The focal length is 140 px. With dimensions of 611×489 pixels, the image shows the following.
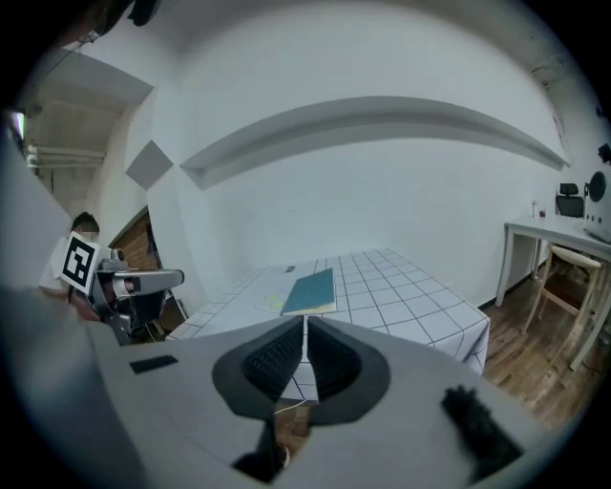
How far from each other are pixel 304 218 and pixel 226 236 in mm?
506

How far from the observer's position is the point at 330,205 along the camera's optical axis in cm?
72.4

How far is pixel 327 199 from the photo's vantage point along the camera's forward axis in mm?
718

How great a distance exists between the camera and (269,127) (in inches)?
23.36

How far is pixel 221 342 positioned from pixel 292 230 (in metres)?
0.73

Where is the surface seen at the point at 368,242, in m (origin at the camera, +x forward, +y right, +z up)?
(0.737, 0.326, 0.012)

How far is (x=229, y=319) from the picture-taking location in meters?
0.37

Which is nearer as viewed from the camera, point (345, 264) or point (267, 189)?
point (345, 264)

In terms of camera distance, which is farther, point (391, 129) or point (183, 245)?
point (183, 245)

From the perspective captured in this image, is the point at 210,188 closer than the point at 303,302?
No

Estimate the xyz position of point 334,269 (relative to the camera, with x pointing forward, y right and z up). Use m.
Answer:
(0.600, 0.116, -0.109)

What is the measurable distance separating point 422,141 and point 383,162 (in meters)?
0.30

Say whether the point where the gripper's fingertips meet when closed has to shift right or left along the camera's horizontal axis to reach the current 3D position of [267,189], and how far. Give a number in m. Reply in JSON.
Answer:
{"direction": "left", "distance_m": 0.209}

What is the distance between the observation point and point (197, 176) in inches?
29.60

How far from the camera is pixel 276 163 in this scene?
0.71 metres

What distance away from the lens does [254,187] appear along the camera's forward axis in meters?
0.75

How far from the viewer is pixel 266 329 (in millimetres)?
84

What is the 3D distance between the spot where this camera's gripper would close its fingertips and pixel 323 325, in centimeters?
2.4

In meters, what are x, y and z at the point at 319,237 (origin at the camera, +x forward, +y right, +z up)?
(0.767, 0.065, 0.037)

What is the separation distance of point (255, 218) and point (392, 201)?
758 millimetres

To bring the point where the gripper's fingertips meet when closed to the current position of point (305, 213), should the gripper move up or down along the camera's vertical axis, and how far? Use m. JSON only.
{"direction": "up", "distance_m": 0.216}

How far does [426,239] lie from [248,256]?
1.06 m

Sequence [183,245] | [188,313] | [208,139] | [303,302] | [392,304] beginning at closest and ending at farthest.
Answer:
1. [392,304]
2. [303,302]
3. [208,139]
4. [183,245]
5. [188,313]

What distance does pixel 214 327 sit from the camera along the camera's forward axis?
0.34 meters

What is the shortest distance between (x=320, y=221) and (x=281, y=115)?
55.1cm

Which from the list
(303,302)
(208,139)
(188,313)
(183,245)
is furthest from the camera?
(188,313)

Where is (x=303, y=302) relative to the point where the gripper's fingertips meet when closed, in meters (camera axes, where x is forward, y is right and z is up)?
(0.279, -0.005, -0.109)
